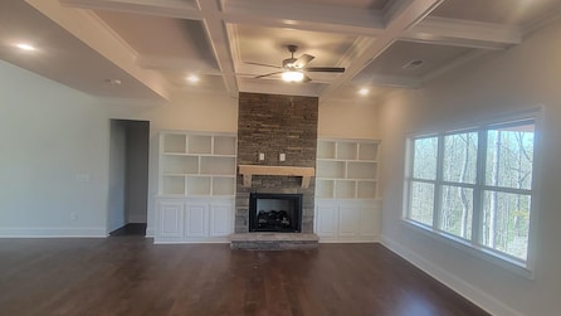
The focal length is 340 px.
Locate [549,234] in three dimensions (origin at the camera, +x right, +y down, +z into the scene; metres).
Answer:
(2.39, 0.68, 2.75)

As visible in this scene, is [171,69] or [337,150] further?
[337,150]

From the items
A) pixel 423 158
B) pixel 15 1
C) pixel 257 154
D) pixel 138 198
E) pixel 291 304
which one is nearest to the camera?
pixel 15 1

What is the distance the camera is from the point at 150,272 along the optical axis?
4.65 meters

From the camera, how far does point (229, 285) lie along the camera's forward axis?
4.17m

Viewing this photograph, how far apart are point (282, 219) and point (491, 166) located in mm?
3973

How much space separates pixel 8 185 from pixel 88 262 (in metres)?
2.74

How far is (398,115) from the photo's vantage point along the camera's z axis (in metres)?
6.00

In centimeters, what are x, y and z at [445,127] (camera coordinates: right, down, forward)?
(228, -41, 445)

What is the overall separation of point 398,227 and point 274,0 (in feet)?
14.5

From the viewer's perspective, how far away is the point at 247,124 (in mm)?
6474

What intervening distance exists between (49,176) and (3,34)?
392cm

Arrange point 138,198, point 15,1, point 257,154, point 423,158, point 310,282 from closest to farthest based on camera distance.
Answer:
point 15,1, point 310,282, point 423,158, point 257,154, point 138,198

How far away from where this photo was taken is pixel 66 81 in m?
5.29

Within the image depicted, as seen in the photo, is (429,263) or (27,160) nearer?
(429,263)

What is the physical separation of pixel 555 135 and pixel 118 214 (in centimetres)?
772

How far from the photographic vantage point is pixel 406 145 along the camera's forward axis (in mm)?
5654

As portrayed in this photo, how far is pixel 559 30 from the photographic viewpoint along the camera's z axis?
2773 mm

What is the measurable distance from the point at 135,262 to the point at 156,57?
2.93 meters

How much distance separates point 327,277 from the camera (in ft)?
14.7

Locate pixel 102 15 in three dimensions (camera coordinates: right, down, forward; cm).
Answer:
(-169, -136, 350)

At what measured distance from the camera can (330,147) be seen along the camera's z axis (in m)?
7.02

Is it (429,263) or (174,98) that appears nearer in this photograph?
(429,263)
